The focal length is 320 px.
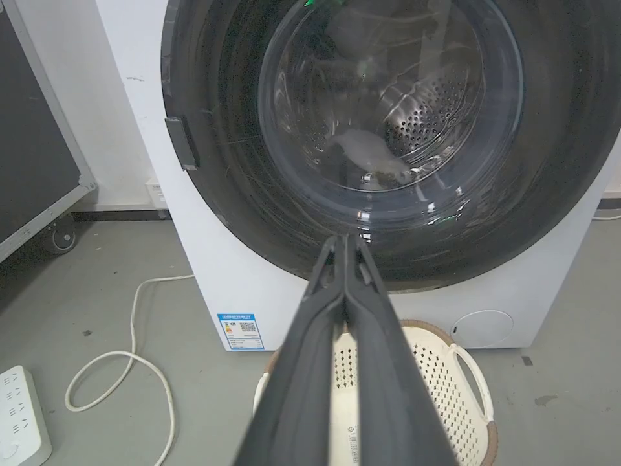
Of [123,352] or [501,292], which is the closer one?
[501,292]

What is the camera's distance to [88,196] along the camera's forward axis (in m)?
1.175

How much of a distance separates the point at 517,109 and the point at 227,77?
0.331m

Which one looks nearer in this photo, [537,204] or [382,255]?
[537,204]

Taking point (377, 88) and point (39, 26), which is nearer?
point (377, 88)

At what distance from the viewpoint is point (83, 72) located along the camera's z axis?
0.925 metres

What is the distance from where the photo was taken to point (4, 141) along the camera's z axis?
845mm

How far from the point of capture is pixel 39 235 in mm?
1037

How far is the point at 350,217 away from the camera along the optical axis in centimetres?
45.9

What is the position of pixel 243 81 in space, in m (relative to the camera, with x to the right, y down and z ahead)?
(-0.075, -0.169, 0.359)

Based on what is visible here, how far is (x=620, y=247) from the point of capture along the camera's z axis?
0.782 meters

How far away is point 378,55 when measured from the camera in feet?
1.173

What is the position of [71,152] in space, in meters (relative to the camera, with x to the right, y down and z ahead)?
(-0.740, -0.251, 1.043)

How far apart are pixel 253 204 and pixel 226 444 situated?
417 mm

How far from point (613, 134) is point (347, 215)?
1.070ft

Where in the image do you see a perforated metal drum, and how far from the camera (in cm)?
(420,120), 40.1 cm

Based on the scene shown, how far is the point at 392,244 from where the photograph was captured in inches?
16.83

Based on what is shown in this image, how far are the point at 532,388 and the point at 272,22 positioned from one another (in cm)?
71.3
